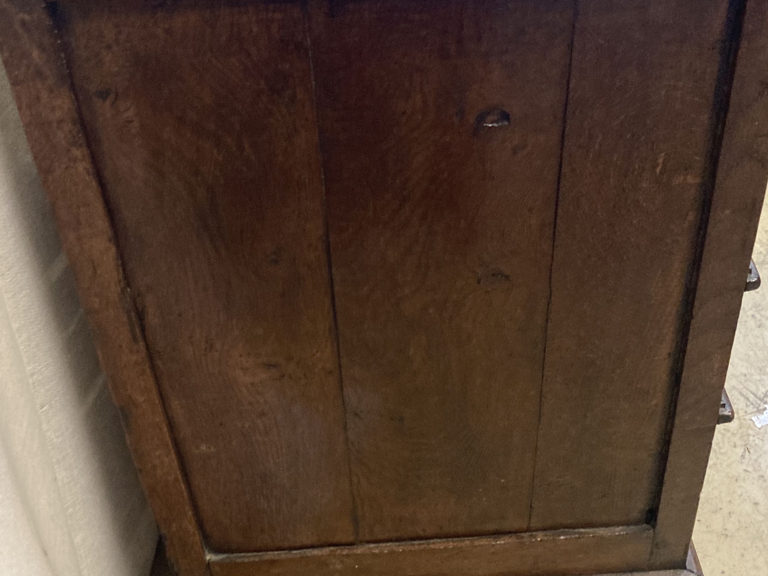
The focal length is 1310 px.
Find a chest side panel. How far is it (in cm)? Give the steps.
Pixel: (224, 249)
Opposite edges: (168, 0), (287, 544)
Size in pixels = sqrt((287 - 168)**2 + (544 - 0)**2) = 557 px
Real size ~ 46.7 cm
Distance from the camera = focal length * real size / size in pixels = 1310 * 46.7 / 557 = 109.8 cm
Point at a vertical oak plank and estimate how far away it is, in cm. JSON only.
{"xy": [746, 159], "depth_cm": 107.4}
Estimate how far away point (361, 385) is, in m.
1.22
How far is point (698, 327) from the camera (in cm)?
118.0
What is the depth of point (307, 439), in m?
1.25
